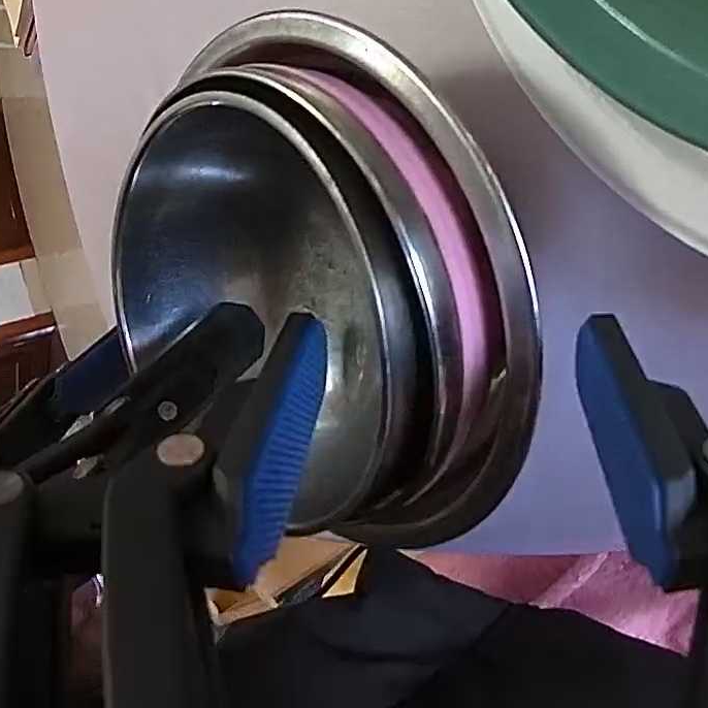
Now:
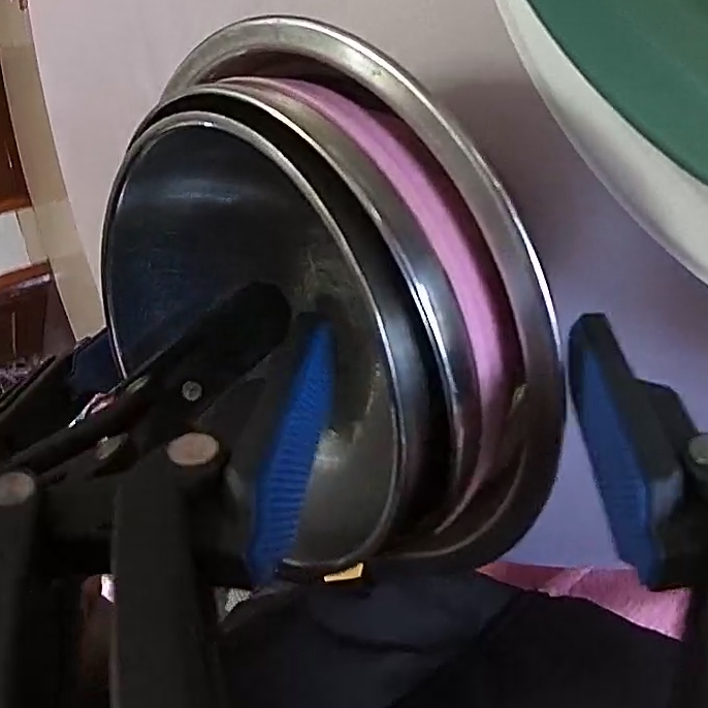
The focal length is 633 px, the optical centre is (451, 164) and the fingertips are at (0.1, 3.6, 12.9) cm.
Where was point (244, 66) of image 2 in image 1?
[252, 56]
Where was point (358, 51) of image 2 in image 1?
[360, 40]
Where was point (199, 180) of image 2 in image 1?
[211, 161]
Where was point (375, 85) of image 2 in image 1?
[376, 71]
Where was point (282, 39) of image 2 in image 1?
[288, 31]
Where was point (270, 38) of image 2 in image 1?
[277, 31]
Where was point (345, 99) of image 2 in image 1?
[348, 85]
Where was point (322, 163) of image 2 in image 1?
[328, 136]
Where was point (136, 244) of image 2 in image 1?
[147, 231]
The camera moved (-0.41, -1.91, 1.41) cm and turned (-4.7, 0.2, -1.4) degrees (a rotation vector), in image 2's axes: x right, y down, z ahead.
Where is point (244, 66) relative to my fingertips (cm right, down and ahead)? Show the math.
Same point in image 1: (252, 56)
Lens distortion: small
Without the rotation = (252, 56) rotated by (4.7, -0.2, 1.4) degrees = (249, -3)
Shift in y = -3 - 66 = -69 px
Pixels from centre = -3 - 164 = -167 px
Depth = (focal length * move down - pixels from centre * move ahead) / shift = (633 * (-1.91) - (-167) * 1.41) / (-69) = (-1209.03 - (-235.47)) / (-69) = -973.56 / (-69) = 14.1 cm
Right of the camera ≈ -4.8 cm
Down from the camera ≈ -2.3 cm
From the fingertips = (right, down, depth) - fingertips = (-4.8, -2.3, 14.1) - (0.1, 3.6, 12.9) = (-4.9, -5.9, 1.2) cm
Between the fingers? no
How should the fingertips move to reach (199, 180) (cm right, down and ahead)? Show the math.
Same point in image 1: (211, 161)
Lens distortion: significant, but it mostly cancels in the depth
Without the rotation = (211, 161) rotated by (4.7, -0.2, 1.4) degrees = (208, 103)
Shift in y = 103 - 180 = -77 px
Pixels from centre = 103 - 164 = -61 px
Depth = (focal length * move down - pixels from centre * move ahead) / shift = (633 * (-1.91) - (-61) * 1.41) / (-77) = (-1209.03 - (-86.01)) / (-77) = -1123.02 / (-77) = 14.6 cm
Right of the camera ≈ -6.1 cm
Down from the camera ≈ 0.4 cm
From the fingertips = (right, down, depth) - fingertips = (-6.1, 0.4, 14.6) - (0.1, 3.6, 12.9) = (-6.2, -3.2, 1.7) cm
Between the fingers? no
